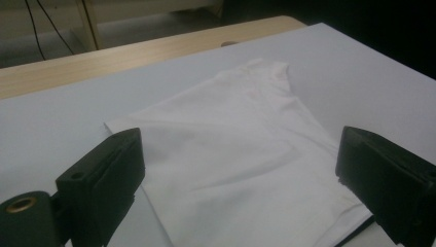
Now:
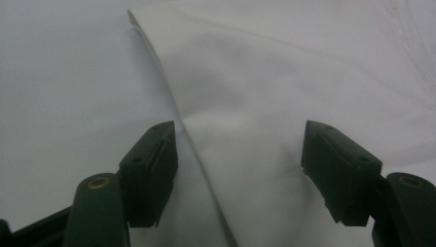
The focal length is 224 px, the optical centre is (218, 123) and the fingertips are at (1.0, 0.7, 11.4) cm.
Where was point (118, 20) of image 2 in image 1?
[99, 128]
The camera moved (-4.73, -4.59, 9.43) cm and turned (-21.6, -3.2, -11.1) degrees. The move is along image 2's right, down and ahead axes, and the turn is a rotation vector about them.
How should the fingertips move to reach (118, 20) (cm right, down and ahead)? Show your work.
In image 1: (99, 128)
Lens distortion: small
Without the rotation = (99, 128) rotated by (21.6, 3.2, 11.1) degrees = (115, 18)
Disparity in x = 115 - 118 = -3 px, too small to triangulate
Depth by eye ~ 12.6 cm
Right of the camera = (x - centre x) * depth / focal length = (118 - 218) * 12.6 / 224 = -5.6 cm
Down from the camera = (y - centre y) * depth / focal length = (20 - 123) * 12.6 / 224 = -5.8 cm
Offset = (right, down, depth) - fingertips = (-5.6, -5.8, 12.6) - (1.0, 0.7, 11.4) = (-6.6, -6.5, 1.2) cm
Is that point where the fingertips would close? no
